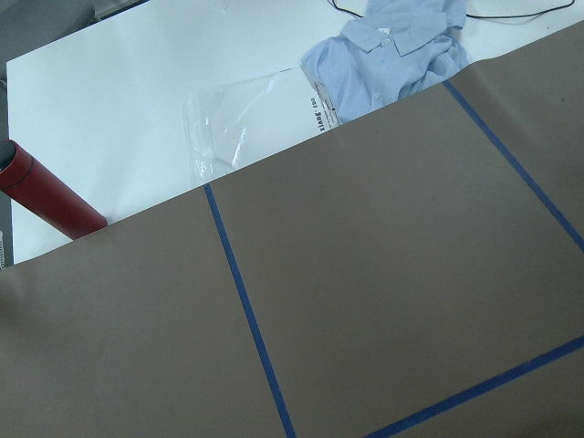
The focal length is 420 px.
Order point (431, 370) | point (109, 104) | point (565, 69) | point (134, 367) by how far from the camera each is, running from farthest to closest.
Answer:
point (109, 104), point (565, 69), point (134, 367), point (431, 370)

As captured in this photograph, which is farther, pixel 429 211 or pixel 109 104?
pixel 109 104

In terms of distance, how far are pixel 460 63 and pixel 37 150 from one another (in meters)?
0.85

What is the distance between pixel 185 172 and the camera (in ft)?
2.57

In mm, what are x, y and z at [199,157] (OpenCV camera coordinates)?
(-173, -120, 792)

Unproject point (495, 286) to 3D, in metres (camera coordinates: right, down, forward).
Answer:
(0.237, 0.076, 0.497)

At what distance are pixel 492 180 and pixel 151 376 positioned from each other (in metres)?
0.50

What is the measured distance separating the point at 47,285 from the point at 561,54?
824 millimetres

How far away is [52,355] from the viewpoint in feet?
1.81

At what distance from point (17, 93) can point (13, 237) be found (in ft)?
1.30

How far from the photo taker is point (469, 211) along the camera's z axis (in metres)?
0.54

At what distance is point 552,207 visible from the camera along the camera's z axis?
52.7 centimetres

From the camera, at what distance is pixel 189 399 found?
0.50m

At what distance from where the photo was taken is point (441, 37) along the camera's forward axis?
0.78 meters

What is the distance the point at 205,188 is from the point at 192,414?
30.7 cm

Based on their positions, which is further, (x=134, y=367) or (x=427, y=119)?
(x=427, y=119)

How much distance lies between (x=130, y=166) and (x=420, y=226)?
55.4 cm

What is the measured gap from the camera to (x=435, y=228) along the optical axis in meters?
0.54

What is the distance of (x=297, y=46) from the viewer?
0.87 meters

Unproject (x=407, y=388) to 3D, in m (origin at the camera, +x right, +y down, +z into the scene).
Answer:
(0.126, 0.182, 0.464)

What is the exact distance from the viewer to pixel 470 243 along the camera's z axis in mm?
525

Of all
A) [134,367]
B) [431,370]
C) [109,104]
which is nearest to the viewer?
[431,370]
